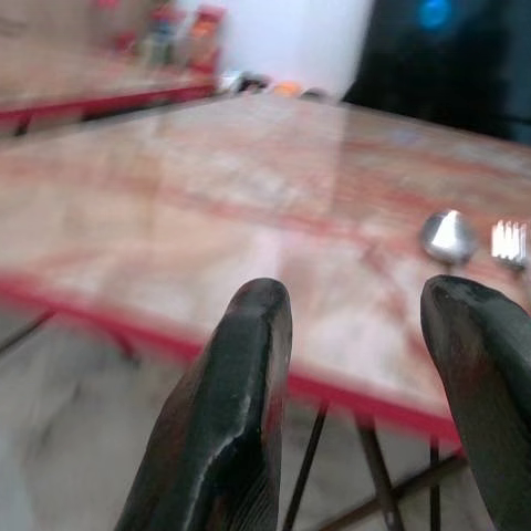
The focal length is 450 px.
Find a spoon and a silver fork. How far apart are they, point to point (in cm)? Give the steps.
Spoon: pixel (448, 238), depth: about 33.5 cm
Silver fork: pixel (507, 232), depth: about 39.0 cm
Offset across the image: about 6.9 cm
Depth offset = 39.0 - 33.5 = 5.5 cm
Total distance = sqrt(offset across the image^2 + depth offset^2) = sqrt(6.9^2 + 5.5^2) = 8.8 cm
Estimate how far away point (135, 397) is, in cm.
90.7
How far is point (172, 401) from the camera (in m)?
0.065
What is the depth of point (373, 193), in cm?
46.6
